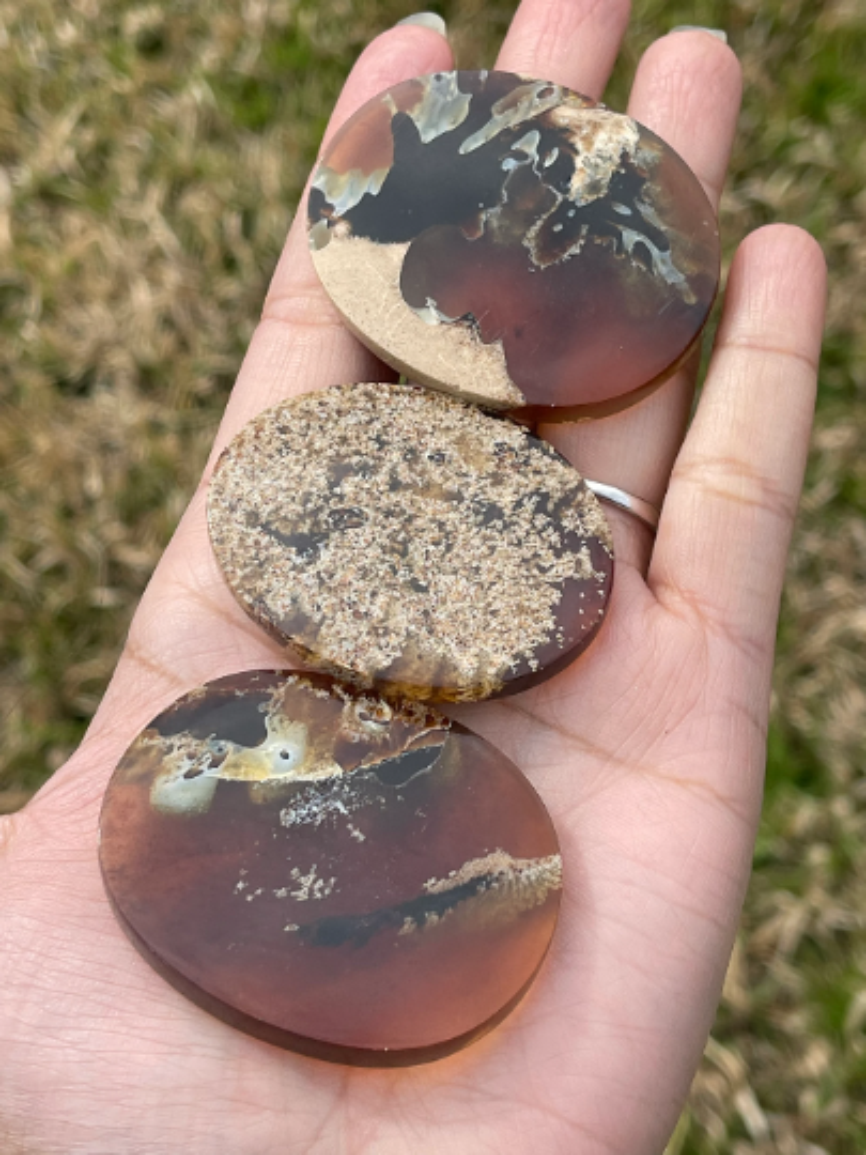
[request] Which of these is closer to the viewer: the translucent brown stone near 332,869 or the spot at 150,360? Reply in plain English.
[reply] The nearer one is the translucent brown stone near 332,869.
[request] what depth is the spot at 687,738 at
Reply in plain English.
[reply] 20.8 cm, roughly.
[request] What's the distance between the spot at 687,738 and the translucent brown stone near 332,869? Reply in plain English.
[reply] Straight line: 4.7 cm.
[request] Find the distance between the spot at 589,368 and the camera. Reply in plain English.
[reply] I'd estimate 22.0 cm.
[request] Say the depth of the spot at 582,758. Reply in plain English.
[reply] 20.7 cm, roughly.
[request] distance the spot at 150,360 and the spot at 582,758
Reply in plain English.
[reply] Somewhere around 11.2 cm.
